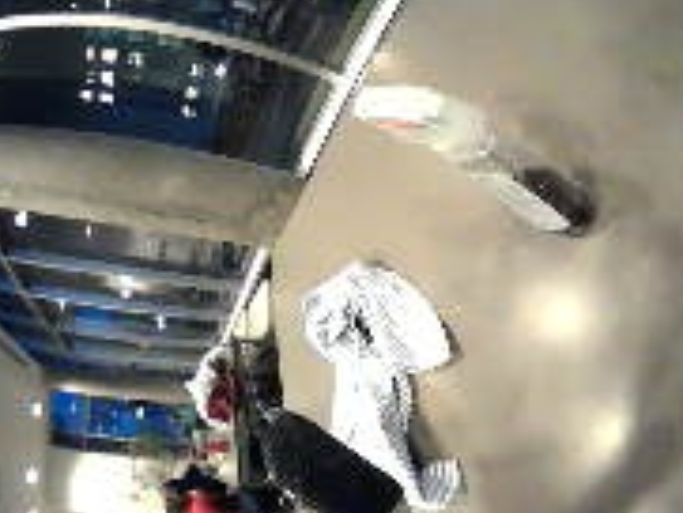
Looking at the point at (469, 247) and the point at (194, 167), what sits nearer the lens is the point at (469, 247).
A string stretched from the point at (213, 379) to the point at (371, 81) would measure 182.5 centimetres.
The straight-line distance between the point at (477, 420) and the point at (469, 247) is 21.7 centimetres.
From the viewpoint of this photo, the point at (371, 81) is 64.3 centimetres away.
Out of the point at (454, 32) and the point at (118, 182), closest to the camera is the point at (454, 32).
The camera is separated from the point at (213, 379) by 164.0 centimetres.
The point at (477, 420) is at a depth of 29.4 centimetres.
